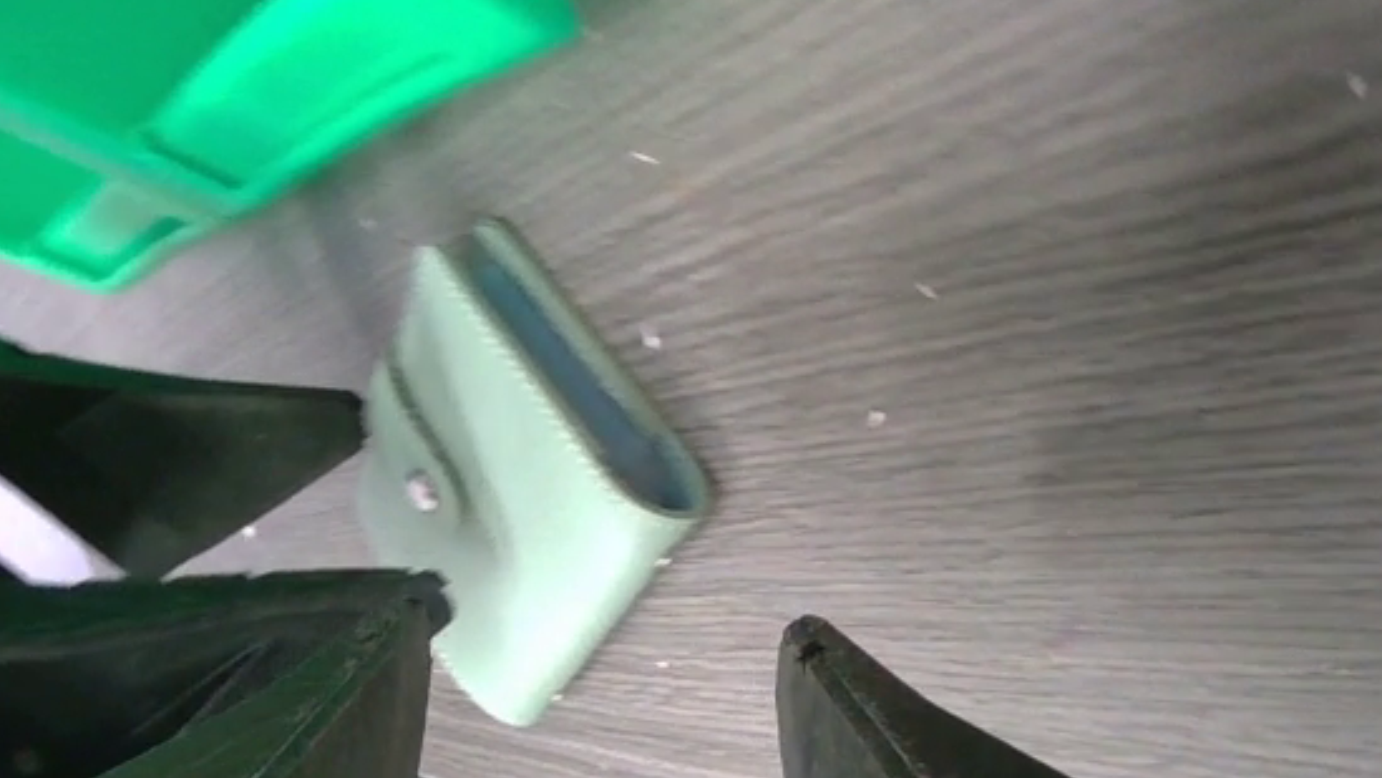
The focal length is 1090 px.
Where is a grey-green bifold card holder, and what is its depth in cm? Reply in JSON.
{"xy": [534, 484], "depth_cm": 21.6}
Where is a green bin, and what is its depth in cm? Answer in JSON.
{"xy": [104, 56], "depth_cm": 21.1}
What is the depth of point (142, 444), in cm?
25.7
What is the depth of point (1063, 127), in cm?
13.1
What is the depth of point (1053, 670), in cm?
16.4
